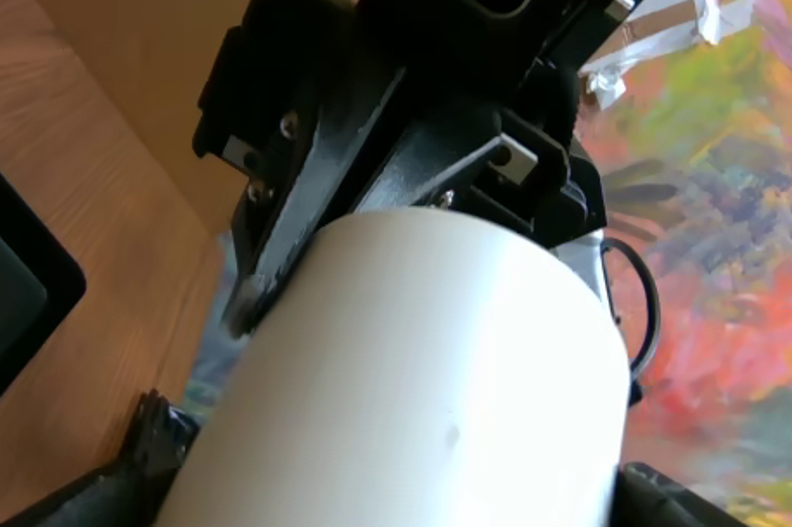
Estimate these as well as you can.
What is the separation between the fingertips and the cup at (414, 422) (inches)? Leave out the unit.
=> 1.3
